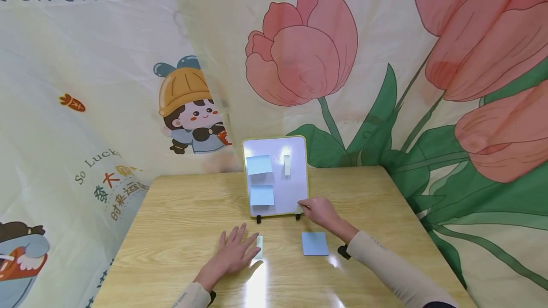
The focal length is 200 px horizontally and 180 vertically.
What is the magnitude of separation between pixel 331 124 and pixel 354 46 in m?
0.270

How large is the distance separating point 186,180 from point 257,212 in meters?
0.354

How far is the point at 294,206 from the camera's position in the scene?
69.1cm

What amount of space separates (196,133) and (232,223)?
0.369 m

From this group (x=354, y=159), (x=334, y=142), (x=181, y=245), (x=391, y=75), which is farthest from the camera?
(x=354, y=159)

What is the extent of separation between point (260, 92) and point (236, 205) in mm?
467

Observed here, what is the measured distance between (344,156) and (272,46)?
0.548 meters

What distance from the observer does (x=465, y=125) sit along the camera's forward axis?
0.563m

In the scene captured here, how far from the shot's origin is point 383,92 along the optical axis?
0.581m

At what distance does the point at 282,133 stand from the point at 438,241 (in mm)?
633

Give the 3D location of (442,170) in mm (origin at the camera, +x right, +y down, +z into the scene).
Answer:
(541, 61, 652)

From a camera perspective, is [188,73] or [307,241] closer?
[188,73]

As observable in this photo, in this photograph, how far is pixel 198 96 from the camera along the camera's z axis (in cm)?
61.8

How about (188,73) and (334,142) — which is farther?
(334,142)

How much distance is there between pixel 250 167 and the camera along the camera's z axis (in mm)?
653

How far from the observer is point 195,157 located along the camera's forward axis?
0.782 meters

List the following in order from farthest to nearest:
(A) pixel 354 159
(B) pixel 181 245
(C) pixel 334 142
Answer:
1. (A) pixel 354 159
2. (C) pixel 334 142
3. (B) pixel 181 245

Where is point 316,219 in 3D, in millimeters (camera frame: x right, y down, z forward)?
(107, 191, 530)

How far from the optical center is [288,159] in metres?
0.659

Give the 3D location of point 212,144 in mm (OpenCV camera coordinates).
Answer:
(-239, -38, 762)

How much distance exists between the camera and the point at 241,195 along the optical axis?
80.1 centimetres

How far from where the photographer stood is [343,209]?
0.743 m
